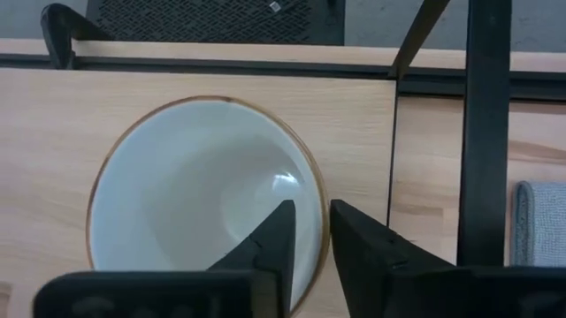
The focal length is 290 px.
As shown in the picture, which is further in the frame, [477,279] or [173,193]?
[173,193]

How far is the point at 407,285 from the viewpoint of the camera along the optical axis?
49mm

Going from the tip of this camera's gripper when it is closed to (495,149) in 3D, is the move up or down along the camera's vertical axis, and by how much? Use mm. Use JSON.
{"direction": "up", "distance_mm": 22}

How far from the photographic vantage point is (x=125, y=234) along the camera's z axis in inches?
4.92

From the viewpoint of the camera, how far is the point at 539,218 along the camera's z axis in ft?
0.76

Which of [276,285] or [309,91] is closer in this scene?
[276,285]

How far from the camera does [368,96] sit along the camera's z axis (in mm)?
219

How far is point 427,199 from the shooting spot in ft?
0.81

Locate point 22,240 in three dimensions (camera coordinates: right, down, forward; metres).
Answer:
(-0.239, 0.073, 0.258)

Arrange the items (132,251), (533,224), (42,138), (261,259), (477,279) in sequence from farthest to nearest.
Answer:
(42,138)
(533,224)
(132,251)
(261,259)
(477,279)

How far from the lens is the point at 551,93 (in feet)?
0.76

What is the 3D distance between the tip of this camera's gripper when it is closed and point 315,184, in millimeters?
10

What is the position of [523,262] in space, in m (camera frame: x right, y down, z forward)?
(0.195, 0.083, 0.231)

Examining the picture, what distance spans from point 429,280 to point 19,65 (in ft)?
1.38

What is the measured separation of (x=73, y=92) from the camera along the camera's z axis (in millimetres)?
279

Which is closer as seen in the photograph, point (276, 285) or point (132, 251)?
point (276, 285)

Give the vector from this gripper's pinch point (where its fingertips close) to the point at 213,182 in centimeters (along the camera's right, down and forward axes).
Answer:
(-4.6, -0.8, 3.4)

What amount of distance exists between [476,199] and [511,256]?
0.21 m

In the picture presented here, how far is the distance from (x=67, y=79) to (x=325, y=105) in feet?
0.85

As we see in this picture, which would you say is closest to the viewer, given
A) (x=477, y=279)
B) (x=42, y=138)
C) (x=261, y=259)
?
(x=477, y=279)

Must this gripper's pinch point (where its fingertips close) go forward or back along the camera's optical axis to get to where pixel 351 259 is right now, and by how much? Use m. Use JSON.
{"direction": "back", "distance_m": 0.032}

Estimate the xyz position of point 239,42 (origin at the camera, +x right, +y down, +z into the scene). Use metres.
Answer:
(-0.096, -0.248, 0.598)

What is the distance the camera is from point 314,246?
0.10 metres

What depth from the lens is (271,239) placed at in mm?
72

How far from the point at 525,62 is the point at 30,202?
45.7 centimetres

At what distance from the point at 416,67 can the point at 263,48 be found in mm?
143

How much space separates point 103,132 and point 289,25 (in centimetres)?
43.8
